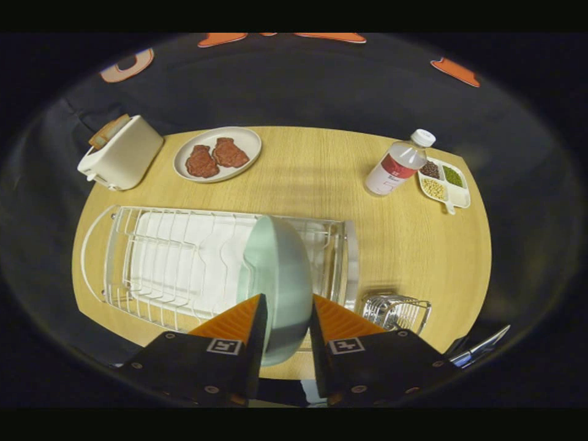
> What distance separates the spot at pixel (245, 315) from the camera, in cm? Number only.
10.6
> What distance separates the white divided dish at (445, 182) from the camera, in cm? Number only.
36.2
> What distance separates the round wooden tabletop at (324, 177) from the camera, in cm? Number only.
38.0
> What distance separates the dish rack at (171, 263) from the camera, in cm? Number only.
32.4
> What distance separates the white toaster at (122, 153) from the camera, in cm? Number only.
28.6
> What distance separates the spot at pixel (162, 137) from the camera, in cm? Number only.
42.4
